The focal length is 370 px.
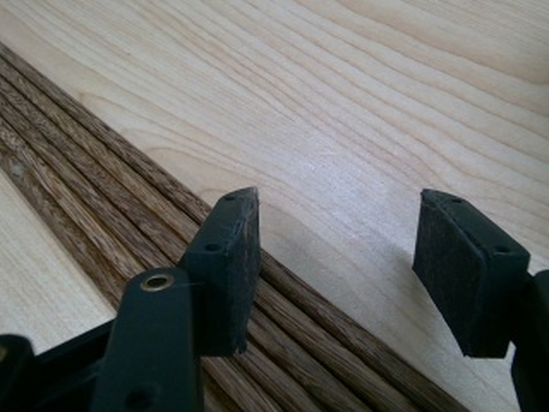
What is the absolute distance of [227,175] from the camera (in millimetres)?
134

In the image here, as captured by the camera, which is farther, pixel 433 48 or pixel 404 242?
pixel 433 48

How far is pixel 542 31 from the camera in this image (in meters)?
0.149

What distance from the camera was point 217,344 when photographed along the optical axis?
2.85 inches

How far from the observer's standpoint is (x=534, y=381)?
58mm

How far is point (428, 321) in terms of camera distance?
101 millimetres

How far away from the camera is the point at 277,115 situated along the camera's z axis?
0.145 metres

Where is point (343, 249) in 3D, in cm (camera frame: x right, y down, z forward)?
(2.2, 1.4, 11.5)

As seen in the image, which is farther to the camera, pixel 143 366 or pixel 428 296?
pixel 428 296

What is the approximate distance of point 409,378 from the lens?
0.095 m

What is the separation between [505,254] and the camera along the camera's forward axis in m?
0.062

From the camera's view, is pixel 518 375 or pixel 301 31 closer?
pixel 518 375

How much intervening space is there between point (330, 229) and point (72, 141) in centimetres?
10.3

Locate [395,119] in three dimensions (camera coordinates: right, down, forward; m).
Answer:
(0.046, -0.033, 0.137)

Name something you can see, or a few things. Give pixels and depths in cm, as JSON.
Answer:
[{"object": "chopsticks", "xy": [74, 172], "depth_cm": 14.0}]

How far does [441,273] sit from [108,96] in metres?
0.147

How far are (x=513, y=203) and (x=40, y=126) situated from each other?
176mm
